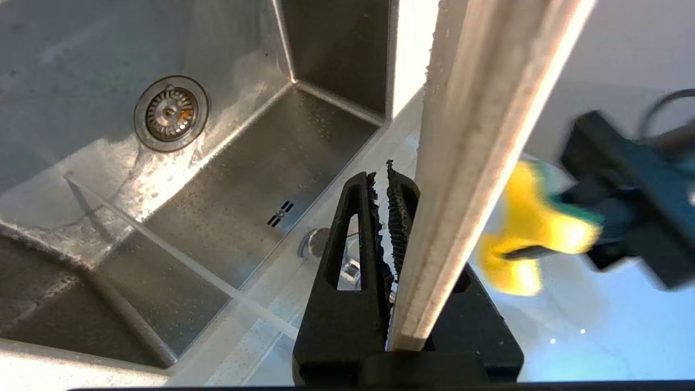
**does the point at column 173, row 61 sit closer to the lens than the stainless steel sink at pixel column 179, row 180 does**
yes

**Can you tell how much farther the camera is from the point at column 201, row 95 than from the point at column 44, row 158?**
approx. 134 mm

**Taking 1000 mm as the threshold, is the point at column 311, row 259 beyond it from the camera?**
no

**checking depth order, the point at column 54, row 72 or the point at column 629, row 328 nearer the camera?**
the point at column 54, row 72

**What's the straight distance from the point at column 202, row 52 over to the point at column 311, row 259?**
approx. 341 mm

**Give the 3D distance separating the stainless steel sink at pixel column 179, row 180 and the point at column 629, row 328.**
approx. 743 mm

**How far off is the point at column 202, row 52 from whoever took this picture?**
approx. 497 mm

